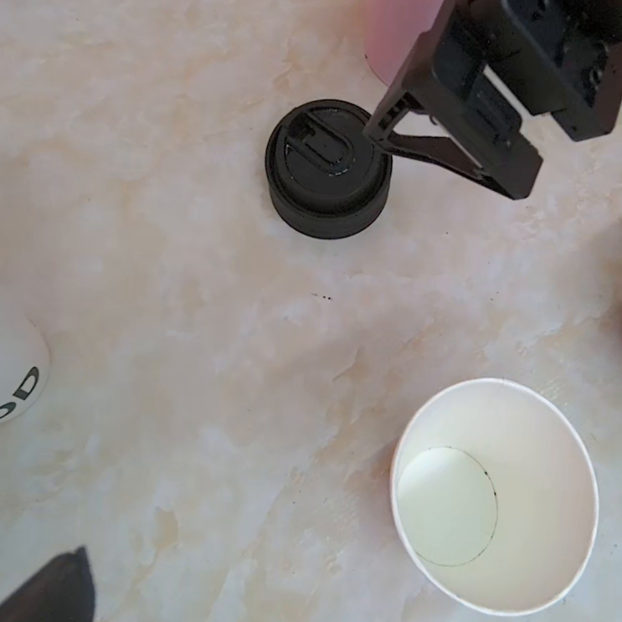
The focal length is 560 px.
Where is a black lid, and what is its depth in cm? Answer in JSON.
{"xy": [326, 168], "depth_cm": 39.1}
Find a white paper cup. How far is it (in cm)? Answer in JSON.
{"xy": [494, 482], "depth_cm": 33.7}
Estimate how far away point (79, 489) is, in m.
0.326
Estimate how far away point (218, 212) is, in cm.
40.5
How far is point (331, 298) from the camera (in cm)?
38.5
